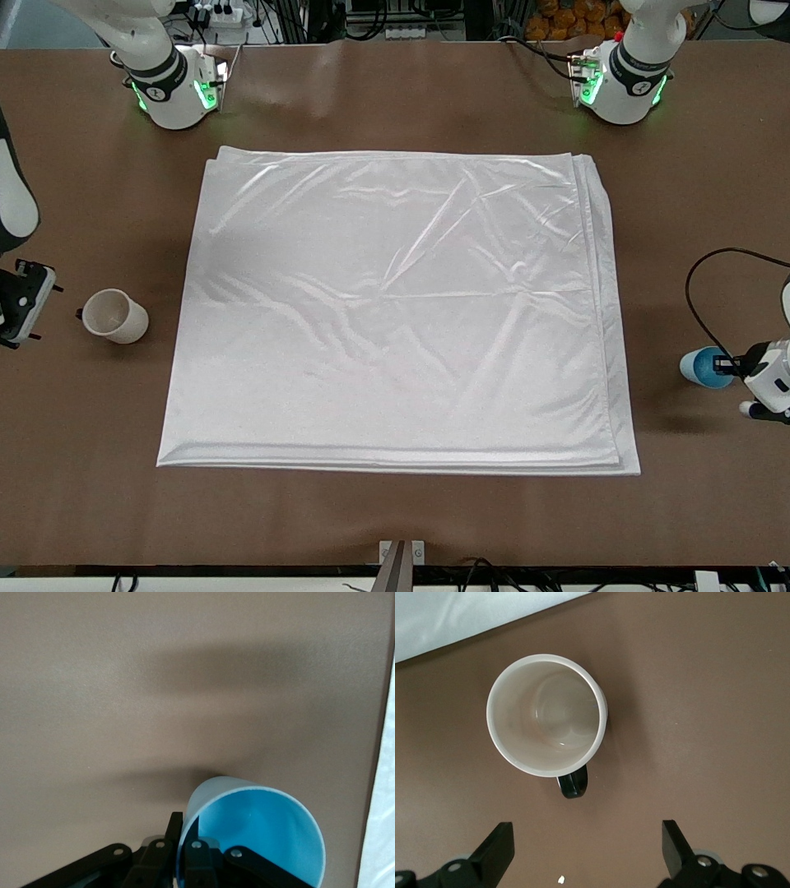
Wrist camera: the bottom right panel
Seen from the wrist camera, the mug at (x=546, y=715) sits off the gripper axis vertically, at 6.5 cm up.
Measured along the approach axis, the fingertips are short of the mug at (x=546, y=715) by 13.0 cm.
To line up with the mug at (x=546, y=715), the gripper must shift left.
